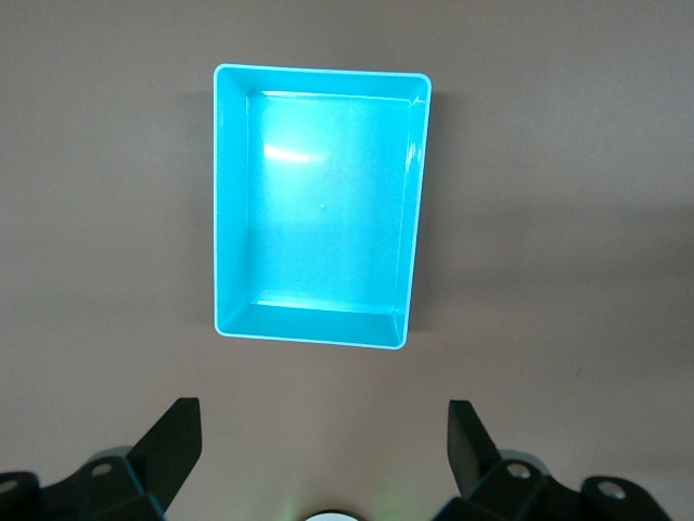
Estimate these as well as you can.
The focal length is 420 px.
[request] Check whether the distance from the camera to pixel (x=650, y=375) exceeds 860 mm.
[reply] No.
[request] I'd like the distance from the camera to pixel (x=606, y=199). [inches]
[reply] Somewhere near 22.5 in.
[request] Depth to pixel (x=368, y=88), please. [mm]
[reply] The depth is 514 mm.
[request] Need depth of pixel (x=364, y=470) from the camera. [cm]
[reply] Looks like 67.7 cm.
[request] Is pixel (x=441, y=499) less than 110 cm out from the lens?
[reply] Yes.
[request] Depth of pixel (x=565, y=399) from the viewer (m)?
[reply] About 0.638 m.
